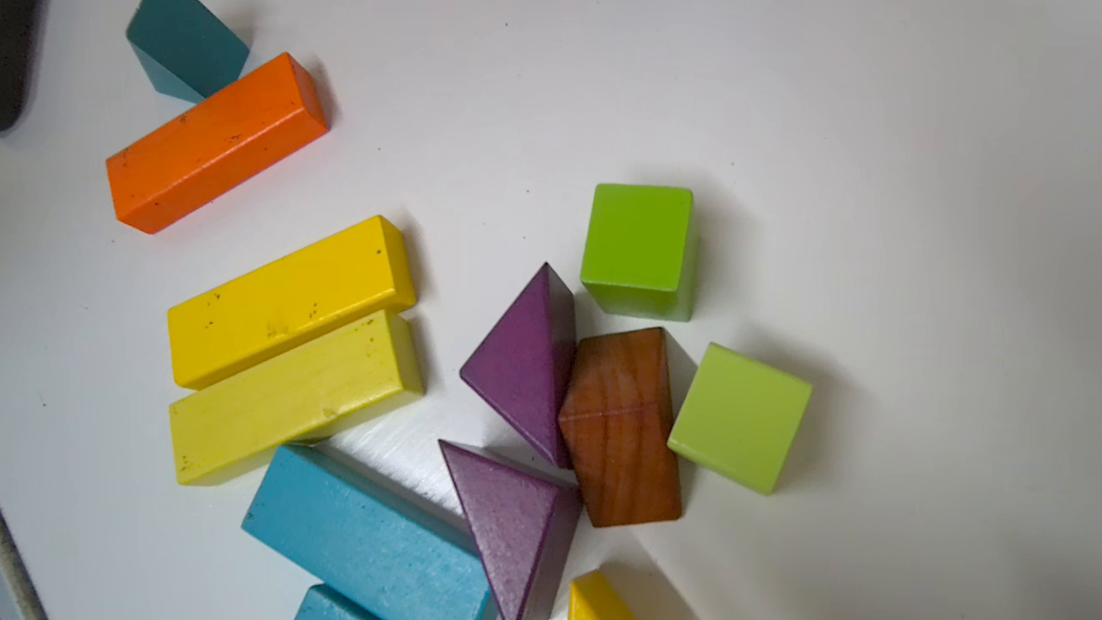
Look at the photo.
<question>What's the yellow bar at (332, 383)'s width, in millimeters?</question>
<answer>31 mm</answer>
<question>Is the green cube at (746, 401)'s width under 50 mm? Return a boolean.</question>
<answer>true</answer>
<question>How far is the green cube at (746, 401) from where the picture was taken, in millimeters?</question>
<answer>151 mm</answer>
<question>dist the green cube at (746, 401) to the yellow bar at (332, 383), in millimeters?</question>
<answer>139 mm</answer>
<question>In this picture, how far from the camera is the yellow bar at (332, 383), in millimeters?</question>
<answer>194 mm</answer>
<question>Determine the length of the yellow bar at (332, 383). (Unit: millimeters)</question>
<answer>93 mm</answer>
